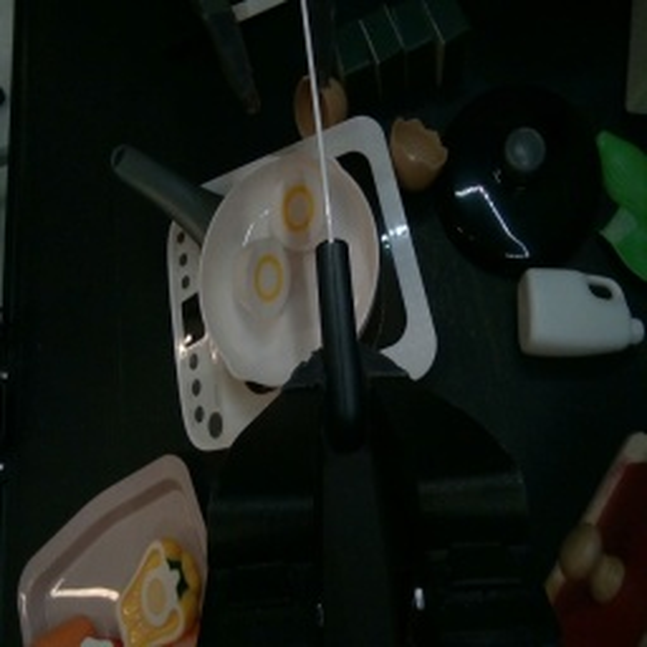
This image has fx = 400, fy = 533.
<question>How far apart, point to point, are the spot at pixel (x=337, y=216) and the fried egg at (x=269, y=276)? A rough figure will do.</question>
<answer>0.05 metres</answer>
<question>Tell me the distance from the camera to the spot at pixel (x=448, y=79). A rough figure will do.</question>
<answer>0.31 metres</answer>
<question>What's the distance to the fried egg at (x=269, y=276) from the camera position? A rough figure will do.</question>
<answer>0.26 metres</answer>
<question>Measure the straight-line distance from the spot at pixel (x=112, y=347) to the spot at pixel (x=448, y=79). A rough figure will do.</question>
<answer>0.31 metres</answer>
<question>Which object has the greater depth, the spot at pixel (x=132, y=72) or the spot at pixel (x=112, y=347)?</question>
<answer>the spot at pixel (x=132, y=72)</answer>
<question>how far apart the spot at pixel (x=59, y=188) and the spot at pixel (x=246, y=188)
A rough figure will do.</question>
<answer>0.24 metres</answer>
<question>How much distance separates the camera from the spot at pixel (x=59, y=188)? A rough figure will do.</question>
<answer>0.38 metres</answer>
